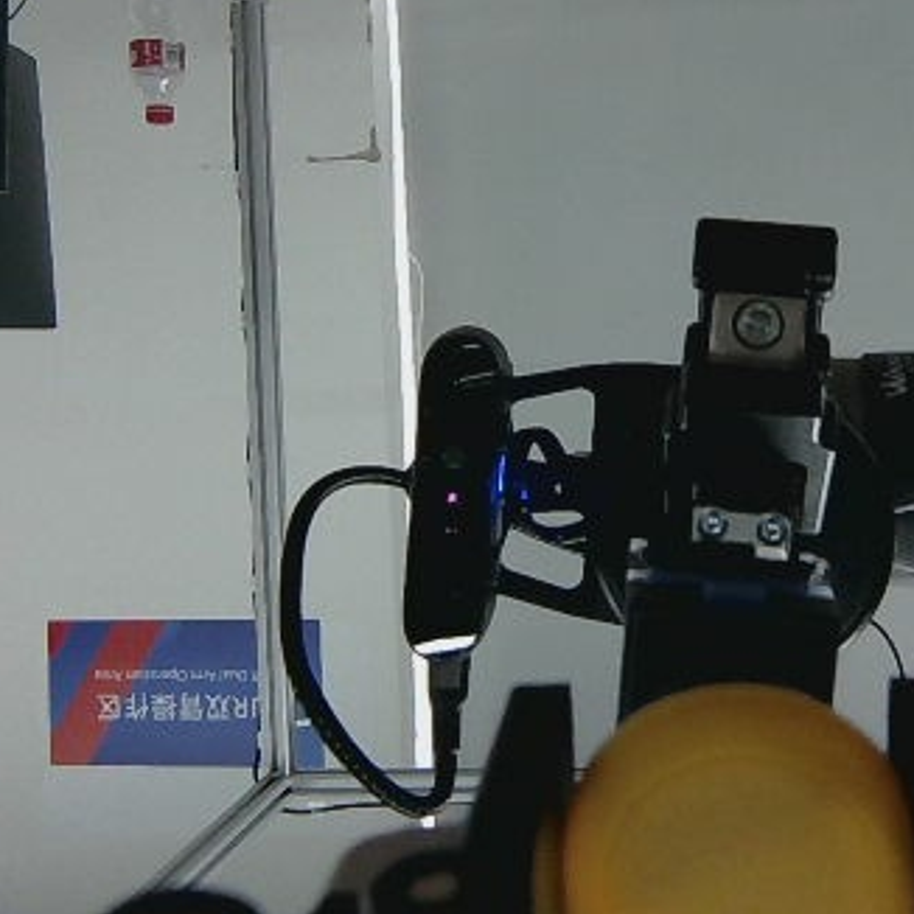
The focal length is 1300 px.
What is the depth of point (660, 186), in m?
2.507
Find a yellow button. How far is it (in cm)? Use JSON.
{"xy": [741, 828], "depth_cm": 13.1}
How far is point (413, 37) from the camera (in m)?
2.585
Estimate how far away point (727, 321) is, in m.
0.271
